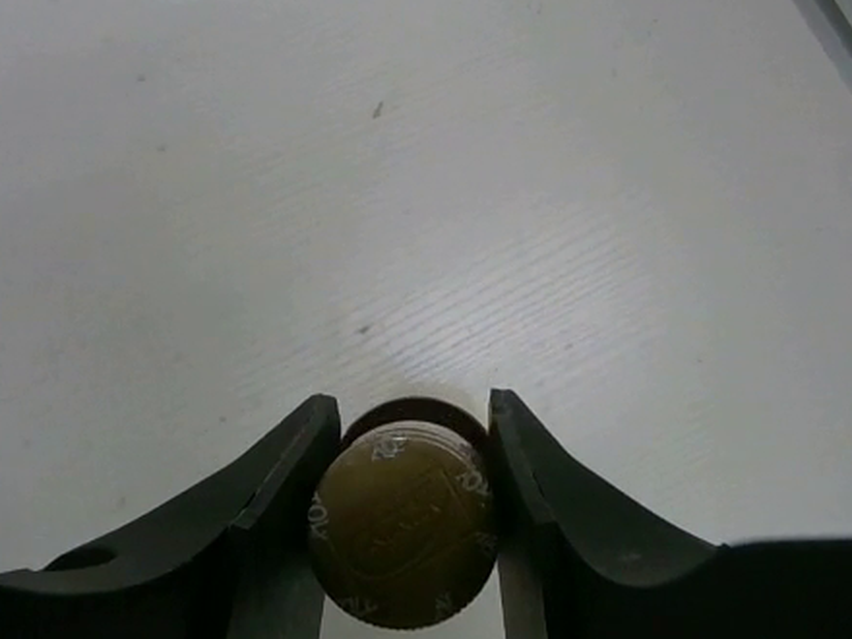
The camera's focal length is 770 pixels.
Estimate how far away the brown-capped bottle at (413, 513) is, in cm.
10.5
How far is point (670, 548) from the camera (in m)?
0.07
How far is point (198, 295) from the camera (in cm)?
28.8
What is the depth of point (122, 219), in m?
0.29
